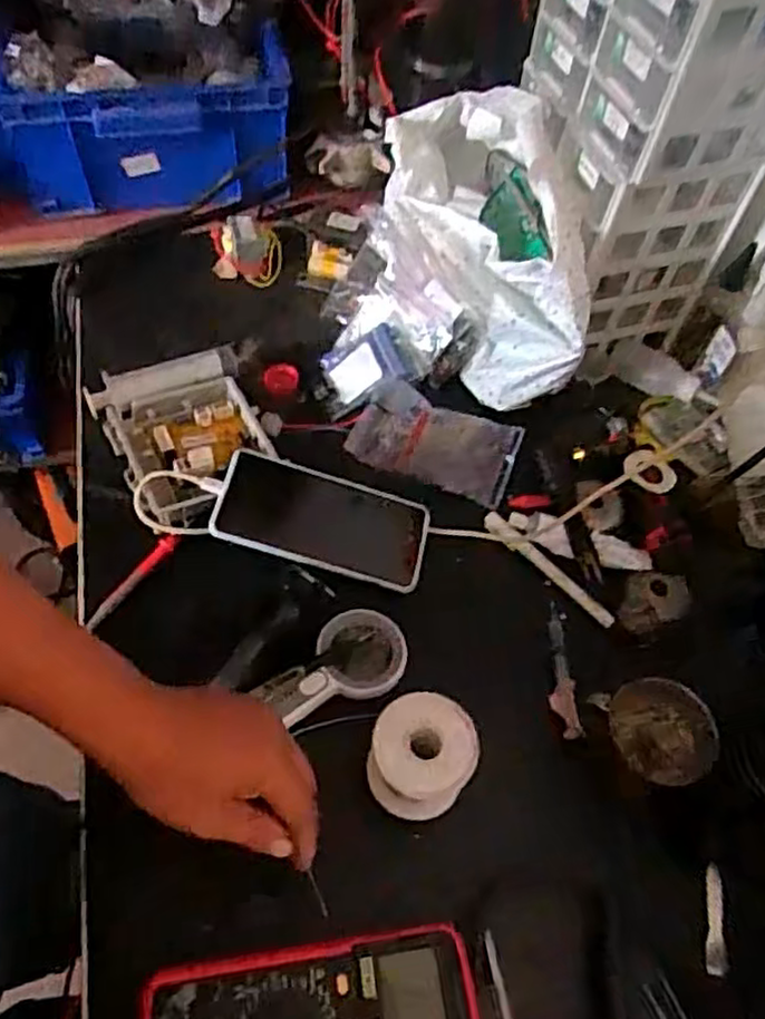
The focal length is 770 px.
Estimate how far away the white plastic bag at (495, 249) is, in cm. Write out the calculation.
Endpoints: (428, 103), (538, 398)
Actual span ≈ 27.5 cm
Span in pixels = √((538 - 428)² + (398 - 103)²) = 315 px
Depth = focal length · actual span / span in pixels = 770 · 27.5 / 315 = 67.2 cm
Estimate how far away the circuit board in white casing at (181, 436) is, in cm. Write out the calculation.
Endpoints: (139, 368), (208, 533)
Actual span ≈ 15.2 cm
Span in pixels = √((208 - 139)² + (533 - 368)²) = 179 px
Depth = focal length · actual span / span in pixels = 770 · 15.2 / 179 = 65.4 cm
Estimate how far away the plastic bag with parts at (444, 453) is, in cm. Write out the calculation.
Endpoints: (358, 416), (510, 476)
Actual span ≈ 14.3 cm
Span in pixels = √((510 - 358)² + (476 - 416)²) = 163 px
Depth = focal length · actual span / span in pixels = 770 · 14.3 / 163 = 67.6 cm
